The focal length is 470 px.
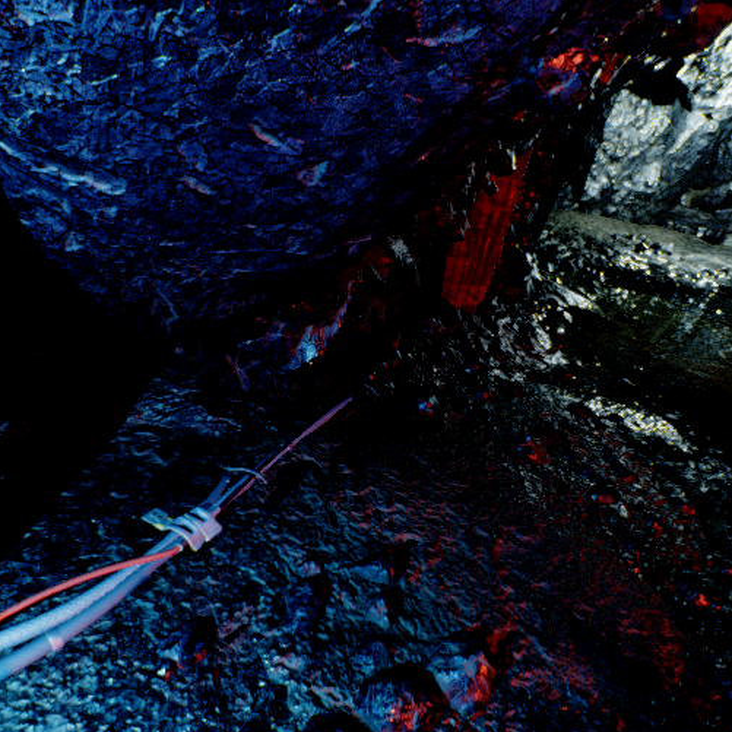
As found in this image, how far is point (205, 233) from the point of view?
1.93 meters

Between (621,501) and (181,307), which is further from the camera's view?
(621,501)

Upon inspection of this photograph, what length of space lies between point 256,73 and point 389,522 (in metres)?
2.39

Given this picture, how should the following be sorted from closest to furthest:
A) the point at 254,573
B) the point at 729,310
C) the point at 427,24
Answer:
the point at 427,24, the point at 254,573, the point at 729,310

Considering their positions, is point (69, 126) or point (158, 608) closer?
point (69, 126)

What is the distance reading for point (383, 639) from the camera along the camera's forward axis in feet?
7.04

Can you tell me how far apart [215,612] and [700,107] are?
11.0 meters

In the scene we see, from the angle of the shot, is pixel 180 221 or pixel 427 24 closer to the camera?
pixel 427 24

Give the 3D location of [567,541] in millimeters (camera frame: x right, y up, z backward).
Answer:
(1262, -1100, -2892)

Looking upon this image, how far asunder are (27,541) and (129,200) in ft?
5.96

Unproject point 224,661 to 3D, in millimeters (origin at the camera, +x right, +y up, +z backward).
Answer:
(-614, -1280, -2009)

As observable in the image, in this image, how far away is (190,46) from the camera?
3.47 ft

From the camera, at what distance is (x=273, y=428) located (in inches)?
133

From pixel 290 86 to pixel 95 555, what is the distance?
7.58ft

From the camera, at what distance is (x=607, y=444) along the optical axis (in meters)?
3.94

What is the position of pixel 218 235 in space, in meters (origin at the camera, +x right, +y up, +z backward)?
(-0.61, 0.54, -1.96)

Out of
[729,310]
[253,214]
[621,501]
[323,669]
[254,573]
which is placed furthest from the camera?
[729,310]

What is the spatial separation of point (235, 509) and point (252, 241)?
5.08 feet

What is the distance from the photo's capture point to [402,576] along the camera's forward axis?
2.50 meters

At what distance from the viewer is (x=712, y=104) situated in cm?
852

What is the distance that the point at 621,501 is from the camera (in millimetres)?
3314

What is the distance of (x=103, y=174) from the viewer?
1531 millimetres

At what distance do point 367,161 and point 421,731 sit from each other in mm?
2176
